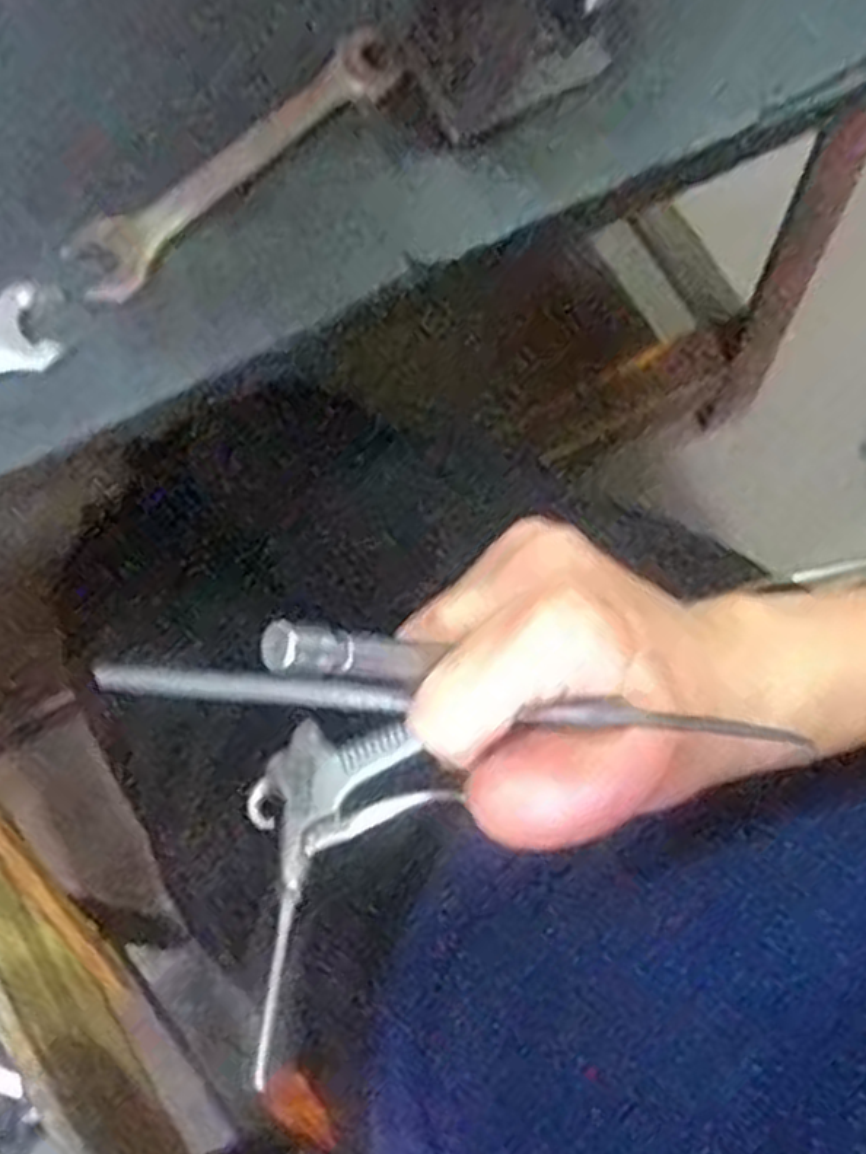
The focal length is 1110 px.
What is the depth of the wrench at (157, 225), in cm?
47.9
